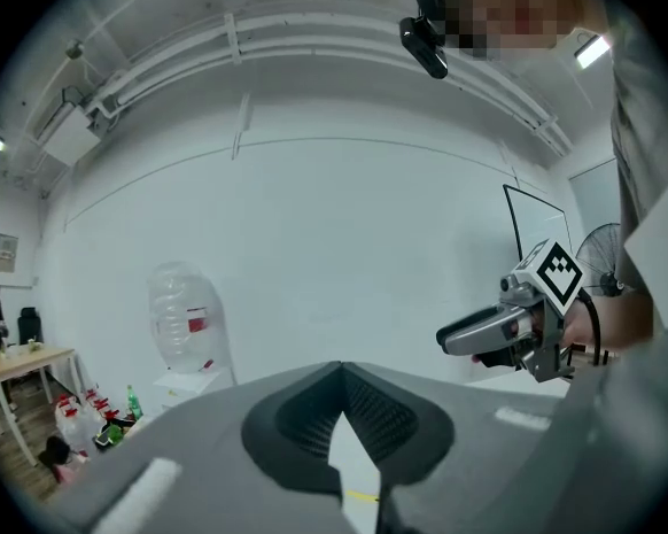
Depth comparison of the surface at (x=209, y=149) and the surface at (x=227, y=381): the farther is the surface at (x=209, y=149).
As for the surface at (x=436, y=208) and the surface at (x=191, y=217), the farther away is the surface at (x=436, y=208).
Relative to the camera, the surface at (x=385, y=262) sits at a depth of 899 mm.
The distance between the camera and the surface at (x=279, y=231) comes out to 870 mm.
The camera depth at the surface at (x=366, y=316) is 853 mm.
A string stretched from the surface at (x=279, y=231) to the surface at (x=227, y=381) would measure 817 mm.
